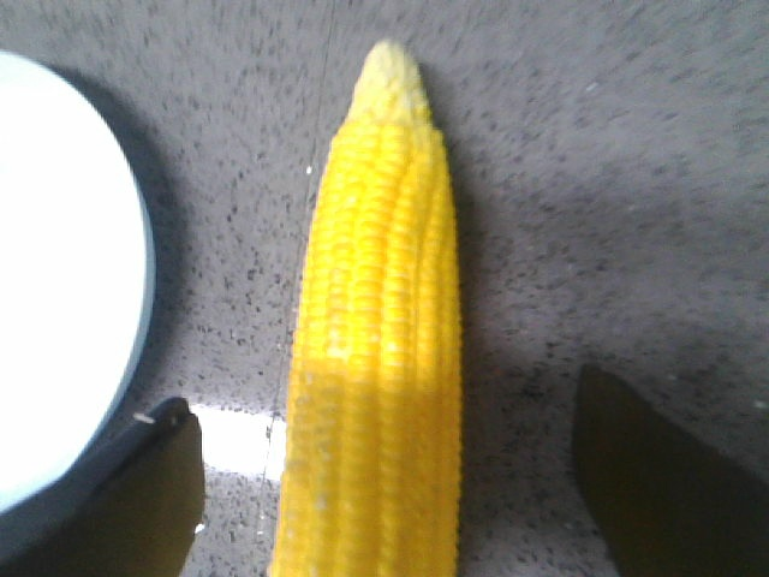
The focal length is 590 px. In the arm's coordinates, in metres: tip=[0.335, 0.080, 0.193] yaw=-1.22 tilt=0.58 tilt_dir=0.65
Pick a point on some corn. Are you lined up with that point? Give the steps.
Corn: pixel (369, 492)
Going straight down, the gripper lands at: (419, 426)
Offset right in the image ≈ -0.012 m
Offset up in the image ≈ -0.015 m
Image right, in the arm's axes = (cos(yaw), sin(yaw)) = (cos(-1.22), sin(-1.22)) = (0.344, -0.939)
Image up, in the arm's axes = (-sin(yaw), cos(yaw)) = (0.939, 0.344)
Move = offset right * image right + offset up * image up = -0.012 * (0.344, -0.939) + (-0.015) * (0.939, 0.344) = (-0.018, 0.006) m
Target = tip + move = (0.335, 0.080) + (-0.018, 0.006) = (0.317, 0.086) m
Distance to move = sqrt((-0.018)^2 + 0.006^2) = 0.019 m
Lined up (within 0.02 m)? 0.019 < 0.02, so yes
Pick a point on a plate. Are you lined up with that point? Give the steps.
Plate: pixel (76, 237)
Going straight down, the gripper lands at: (419, 426)
Offset right in the image ≈ -0.127 m
Offset up in the image ≈ 0.066 m
Image right, in the arm's axes = (cos(yaw), sin(yaw)) = (cos(-1.22), sin(-1.22)) = (0.344, -0.939)
Image up, in the arm's axes = (-sin(yaw), cos(yaw)) = (0.939, 0.344)
Move = offset right * image right + offset up * image up = -0.127 * (0.344, -0.939) + 0.066 * (0.939, 0.344) = (0.018, 0.142) m
Target = tip + move = (0.335, 0.080) + (0.018, 0.142) = (0.353, 0.222) m
Distance to move = sqrt(0.018^2 + 0.142^2) = 0.143 m
Lined up (within 0.02 m)? 0.143 >= 0.02, so no
